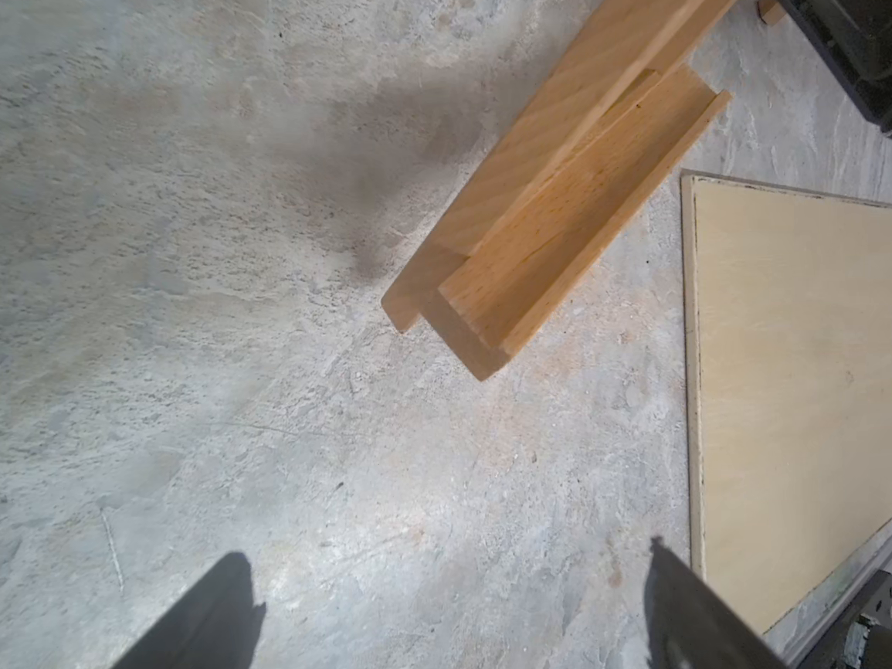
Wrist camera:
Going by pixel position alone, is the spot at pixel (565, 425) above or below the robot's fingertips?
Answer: above
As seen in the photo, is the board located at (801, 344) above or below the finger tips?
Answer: above
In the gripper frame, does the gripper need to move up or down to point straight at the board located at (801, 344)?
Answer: down
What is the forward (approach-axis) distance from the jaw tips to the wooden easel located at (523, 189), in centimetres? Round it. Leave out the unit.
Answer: 7
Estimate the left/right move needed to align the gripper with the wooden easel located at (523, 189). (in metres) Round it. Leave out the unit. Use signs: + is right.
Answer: 0.02
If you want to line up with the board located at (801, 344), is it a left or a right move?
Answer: right
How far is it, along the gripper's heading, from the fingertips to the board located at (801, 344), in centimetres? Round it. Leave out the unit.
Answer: 28
